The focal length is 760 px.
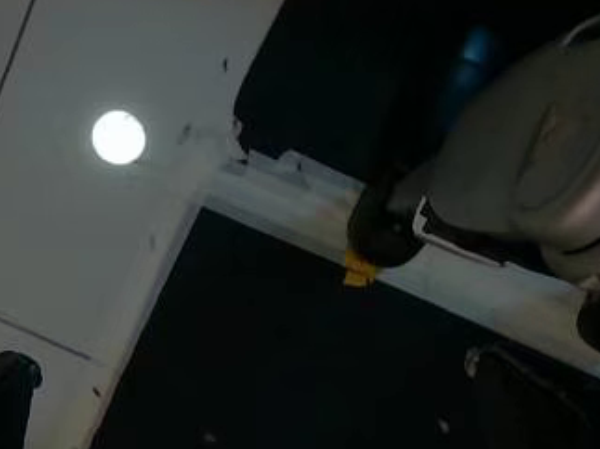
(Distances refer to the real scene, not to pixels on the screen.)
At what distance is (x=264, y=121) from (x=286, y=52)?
0.054 m

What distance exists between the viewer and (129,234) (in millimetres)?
599

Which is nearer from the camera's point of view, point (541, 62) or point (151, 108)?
point (541, 62)

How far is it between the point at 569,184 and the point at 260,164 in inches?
14.78

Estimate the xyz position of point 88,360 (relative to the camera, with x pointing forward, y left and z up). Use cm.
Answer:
(60.7, 17.5, -11.3)

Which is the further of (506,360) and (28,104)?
(28,104)

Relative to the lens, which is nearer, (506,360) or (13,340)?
(506,360)

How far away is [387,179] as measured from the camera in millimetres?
585

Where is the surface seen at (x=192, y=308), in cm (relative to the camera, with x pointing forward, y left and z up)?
(60.1, 8.7, -6.8)

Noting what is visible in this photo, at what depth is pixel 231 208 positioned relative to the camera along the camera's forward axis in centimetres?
59.8

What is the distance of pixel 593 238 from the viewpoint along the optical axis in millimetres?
240

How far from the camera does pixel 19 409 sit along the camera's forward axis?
0.098 metres

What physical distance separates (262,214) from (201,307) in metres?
0.089

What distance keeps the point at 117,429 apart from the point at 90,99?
271 mm

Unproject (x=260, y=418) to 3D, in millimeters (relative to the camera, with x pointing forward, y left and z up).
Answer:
(610, 32, -158)

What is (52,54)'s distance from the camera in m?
0.591

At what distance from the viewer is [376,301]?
0.605 m

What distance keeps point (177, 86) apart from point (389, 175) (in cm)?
17.7

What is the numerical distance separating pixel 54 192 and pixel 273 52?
206 mm

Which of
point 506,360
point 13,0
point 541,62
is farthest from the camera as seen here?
point 13,0

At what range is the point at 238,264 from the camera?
59.9 cm

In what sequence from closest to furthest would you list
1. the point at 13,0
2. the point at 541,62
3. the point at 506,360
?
the point at 506,360, the point at 541,62, the point at 13,0

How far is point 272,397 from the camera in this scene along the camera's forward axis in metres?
0.609
